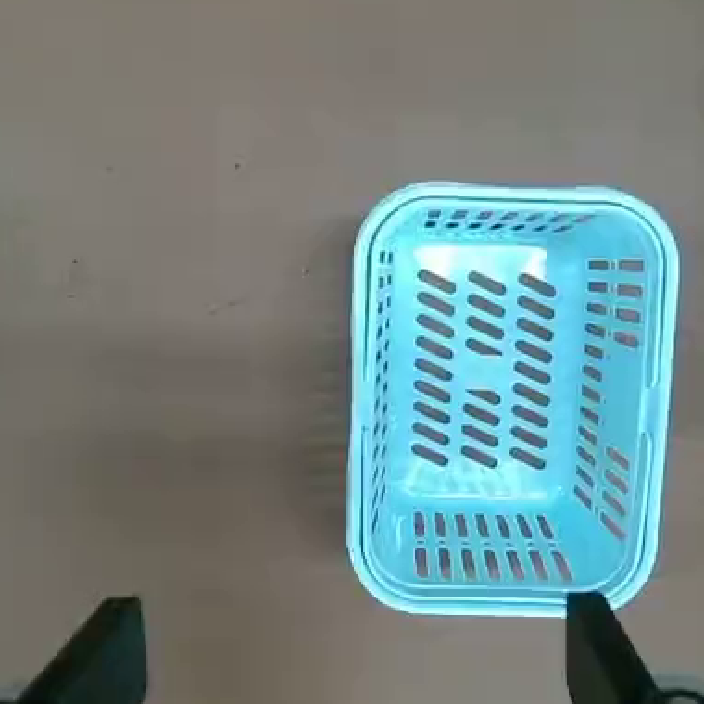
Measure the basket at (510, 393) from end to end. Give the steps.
Physical size ≈ 27.1 cm
Edge pixels: (503, 615), (518, 187)
Size in the image = √((518 − 503)² + (615 − 187)²) = 428 px
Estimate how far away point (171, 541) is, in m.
0.610
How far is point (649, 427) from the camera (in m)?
0.459
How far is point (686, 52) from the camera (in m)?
0.574
